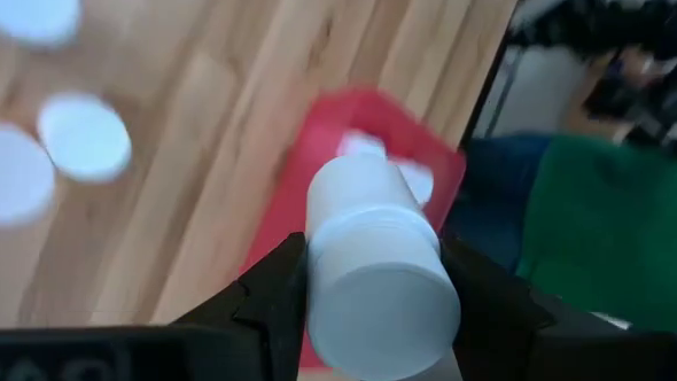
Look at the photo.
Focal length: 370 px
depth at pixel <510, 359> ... 6.7 centimeters.
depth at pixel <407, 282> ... 8.2 centimeters.
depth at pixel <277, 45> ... 31.0 centimeters.
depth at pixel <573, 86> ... 284.7 centimeters.
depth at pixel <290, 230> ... 30.2 centimeters.
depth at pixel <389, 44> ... 38.5 centimeters.
